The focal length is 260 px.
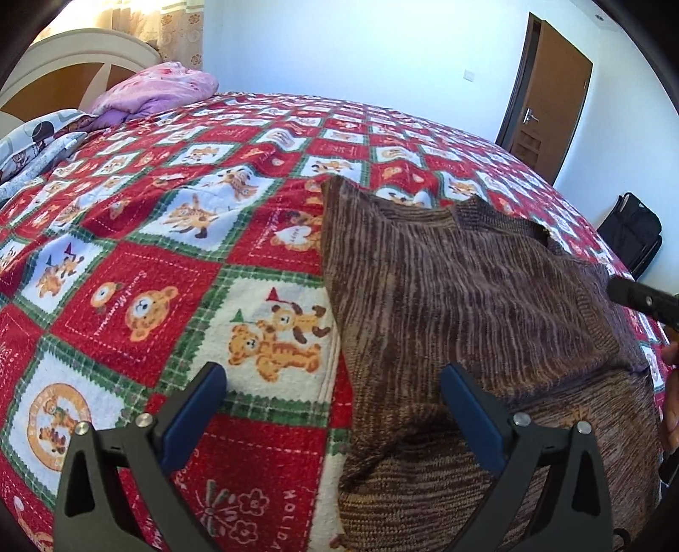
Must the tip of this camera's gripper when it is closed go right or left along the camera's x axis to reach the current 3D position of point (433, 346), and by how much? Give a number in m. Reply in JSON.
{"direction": "right", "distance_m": 0.051}

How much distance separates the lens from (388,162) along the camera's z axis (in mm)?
335

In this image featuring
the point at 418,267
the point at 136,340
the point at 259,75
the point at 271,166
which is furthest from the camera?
the point at 259,75

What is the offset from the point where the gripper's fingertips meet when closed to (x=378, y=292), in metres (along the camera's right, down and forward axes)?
(0.025, -0.033, 0.009)

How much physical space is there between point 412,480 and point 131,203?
27.5 centimetres

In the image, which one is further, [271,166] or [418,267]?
[271,166]

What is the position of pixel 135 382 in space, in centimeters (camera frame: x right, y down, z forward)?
(-9.5, 4.5, 9.3)

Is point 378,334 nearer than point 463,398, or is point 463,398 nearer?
point 463,398

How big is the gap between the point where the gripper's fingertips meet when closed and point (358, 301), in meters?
0.033

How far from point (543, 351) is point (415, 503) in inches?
4.99

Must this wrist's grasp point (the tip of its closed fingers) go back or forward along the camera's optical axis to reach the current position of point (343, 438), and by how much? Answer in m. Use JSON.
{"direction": "back", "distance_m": 0.032}

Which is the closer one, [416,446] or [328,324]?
[416,446]

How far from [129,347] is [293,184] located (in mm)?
220

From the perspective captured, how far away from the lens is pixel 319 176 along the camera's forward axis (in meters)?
0.274

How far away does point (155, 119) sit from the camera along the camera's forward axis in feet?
1.605

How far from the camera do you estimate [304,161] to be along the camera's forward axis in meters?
0.316

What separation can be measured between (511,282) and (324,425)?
0.171 m

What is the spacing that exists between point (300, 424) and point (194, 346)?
0.065 metres

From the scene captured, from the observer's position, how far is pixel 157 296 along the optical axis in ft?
0.424

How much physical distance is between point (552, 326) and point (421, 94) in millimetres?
2202

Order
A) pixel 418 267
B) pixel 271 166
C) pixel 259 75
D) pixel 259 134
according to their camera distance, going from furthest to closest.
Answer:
pixel 259 75 → pixel 259 134 → pixel 271 166 → pixel 418 267

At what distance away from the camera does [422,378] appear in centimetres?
10.9

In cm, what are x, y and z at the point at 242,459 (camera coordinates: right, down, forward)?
(-3.6, 6.9, 8.5)

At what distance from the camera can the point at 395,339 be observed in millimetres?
122

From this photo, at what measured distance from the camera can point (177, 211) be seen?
0.185 m

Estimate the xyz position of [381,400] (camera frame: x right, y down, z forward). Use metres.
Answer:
(0.020, 0.045, 0.098)

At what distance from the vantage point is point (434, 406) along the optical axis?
0.095 m
